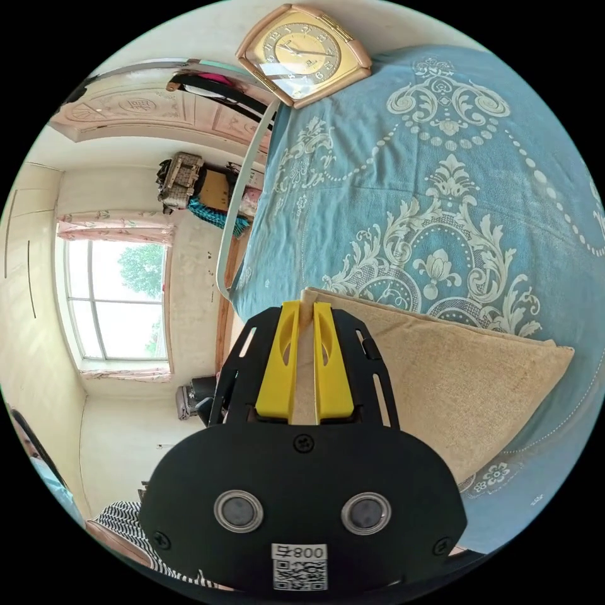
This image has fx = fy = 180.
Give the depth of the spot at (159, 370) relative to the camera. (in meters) About 2.902 meters
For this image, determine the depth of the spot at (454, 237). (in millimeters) About 180 millimeters
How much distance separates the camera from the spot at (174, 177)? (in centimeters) About 125.9 centimeters
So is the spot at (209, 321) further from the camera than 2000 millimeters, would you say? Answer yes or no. Yes
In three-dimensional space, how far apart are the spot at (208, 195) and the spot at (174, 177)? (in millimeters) About 503 millimeters
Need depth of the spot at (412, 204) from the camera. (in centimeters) About 22.3 centimeters
